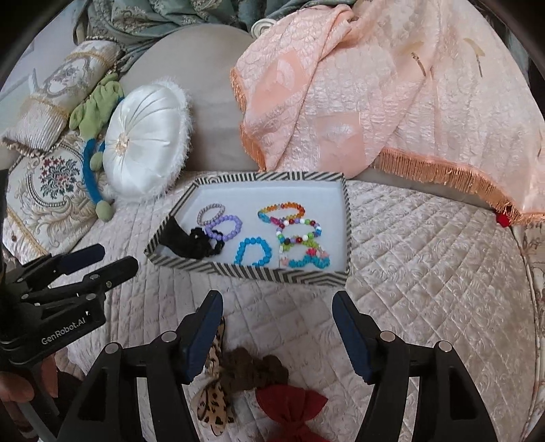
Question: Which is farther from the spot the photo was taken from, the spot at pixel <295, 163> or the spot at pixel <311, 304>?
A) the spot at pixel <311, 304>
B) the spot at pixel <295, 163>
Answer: B) the spot at pixel <295, 163>

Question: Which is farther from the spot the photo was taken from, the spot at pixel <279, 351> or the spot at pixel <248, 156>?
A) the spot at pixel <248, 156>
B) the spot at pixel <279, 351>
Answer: A) the spot at pixel <248, 156>

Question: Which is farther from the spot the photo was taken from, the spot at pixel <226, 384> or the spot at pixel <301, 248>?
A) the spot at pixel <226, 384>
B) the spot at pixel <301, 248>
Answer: B) the spot at pixel <301, 248>

